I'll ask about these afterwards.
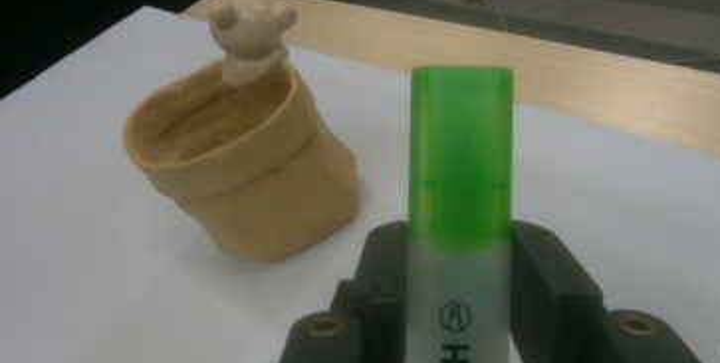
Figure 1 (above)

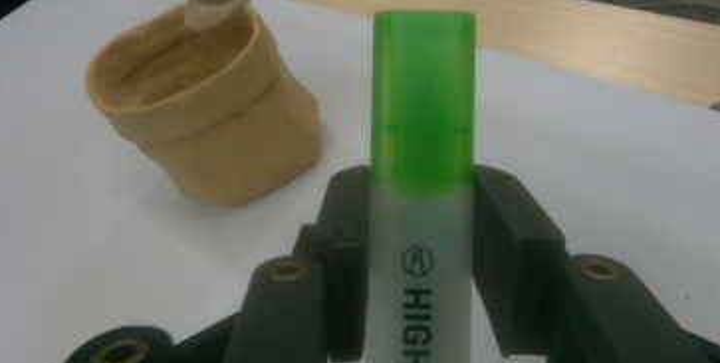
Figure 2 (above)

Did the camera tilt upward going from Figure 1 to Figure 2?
no
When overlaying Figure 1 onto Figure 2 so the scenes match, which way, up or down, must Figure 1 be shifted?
up
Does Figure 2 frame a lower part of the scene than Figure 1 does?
yes
